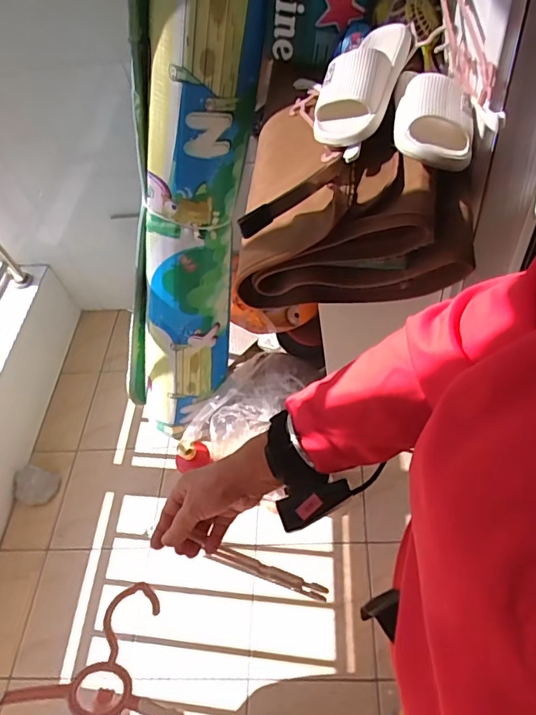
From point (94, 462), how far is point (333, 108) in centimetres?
124.6

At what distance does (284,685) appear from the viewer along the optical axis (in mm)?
1146

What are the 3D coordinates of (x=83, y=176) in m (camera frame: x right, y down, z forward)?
(-0.538, -0.534, 1.443)

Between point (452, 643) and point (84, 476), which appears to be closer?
point (452, 643)

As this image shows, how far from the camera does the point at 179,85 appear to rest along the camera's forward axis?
824 mm

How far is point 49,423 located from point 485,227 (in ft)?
4.700

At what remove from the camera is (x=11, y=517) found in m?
1.468

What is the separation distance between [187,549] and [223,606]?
83.0 centimetres

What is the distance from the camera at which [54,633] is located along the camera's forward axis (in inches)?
50.74

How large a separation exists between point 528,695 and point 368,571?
1.140 m

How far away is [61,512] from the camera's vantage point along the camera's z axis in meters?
1.453

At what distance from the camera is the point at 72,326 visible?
1.856m

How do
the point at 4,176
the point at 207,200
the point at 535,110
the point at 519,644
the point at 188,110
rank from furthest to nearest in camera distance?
the point at 4,176
the point at 207,200
the point at 188,110
the point at 535,110
the point at 519,644

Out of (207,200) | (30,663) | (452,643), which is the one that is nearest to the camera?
(452,643)

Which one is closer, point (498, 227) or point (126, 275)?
point (498, 227)

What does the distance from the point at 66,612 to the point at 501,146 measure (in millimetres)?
1439

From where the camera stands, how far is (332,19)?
79.0 centimetres

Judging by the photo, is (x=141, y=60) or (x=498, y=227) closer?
(x=498, y=227)

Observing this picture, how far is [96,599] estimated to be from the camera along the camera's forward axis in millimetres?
1332

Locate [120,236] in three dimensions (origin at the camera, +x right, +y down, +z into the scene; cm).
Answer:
(-45.2, -37.5, 151.5)

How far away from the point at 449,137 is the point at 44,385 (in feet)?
5.635

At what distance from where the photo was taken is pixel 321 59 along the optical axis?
84.7 cm

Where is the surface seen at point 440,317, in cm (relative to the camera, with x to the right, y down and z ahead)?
(12.8, -3.0, 34.6)
